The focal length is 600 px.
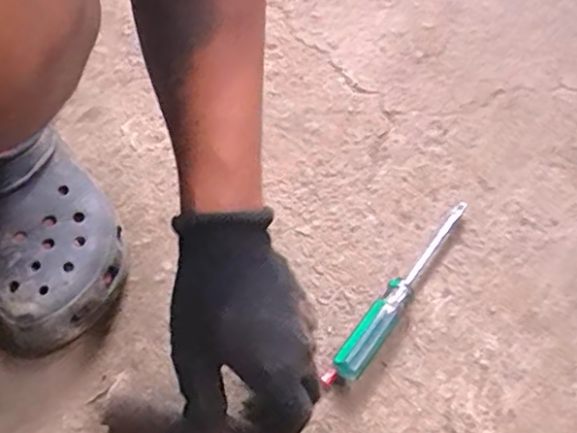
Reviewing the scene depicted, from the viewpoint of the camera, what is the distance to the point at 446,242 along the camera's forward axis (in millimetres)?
523

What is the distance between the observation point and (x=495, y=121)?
1.916 ft

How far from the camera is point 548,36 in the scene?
632mm

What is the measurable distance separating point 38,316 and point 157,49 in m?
0.214

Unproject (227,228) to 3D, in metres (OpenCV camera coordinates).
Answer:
(-0.036, 0.007, 0.353)

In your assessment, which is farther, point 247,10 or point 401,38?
point 401,38

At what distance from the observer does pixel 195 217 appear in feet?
1.157

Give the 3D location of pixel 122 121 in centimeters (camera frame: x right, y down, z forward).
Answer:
(-15.5, -8.9, 56.8)

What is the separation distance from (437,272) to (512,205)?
0.327 ft

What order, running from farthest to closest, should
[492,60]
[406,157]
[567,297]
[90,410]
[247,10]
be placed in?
[492,60], [406,157], [567,297], [90,410], [247,10]

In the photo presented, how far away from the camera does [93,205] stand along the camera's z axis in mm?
486

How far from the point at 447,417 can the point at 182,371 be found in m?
0.211

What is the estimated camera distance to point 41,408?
450 mm

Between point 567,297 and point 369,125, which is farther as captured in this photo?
point 369,125

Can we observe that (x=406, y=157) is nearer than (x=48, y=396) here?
No

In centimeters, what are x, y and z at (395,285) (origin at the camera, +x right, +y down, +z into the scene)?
(8.5, 5.5, 47.9)

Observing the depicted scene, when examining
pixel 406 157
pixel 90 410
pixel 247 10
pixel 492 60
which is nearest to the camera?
pixel 247 10

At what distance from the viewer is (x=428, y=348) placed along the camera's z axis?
1.568ft

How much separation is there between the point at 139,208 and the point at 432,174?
267mm

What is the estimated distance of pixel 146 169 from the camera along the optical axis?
21.58 inches

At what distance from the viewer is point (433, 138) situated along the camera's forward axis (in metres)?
0.573

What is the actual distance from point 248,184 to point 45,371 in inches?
9.32

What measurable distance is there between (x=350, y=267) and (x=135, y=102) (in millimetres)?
261
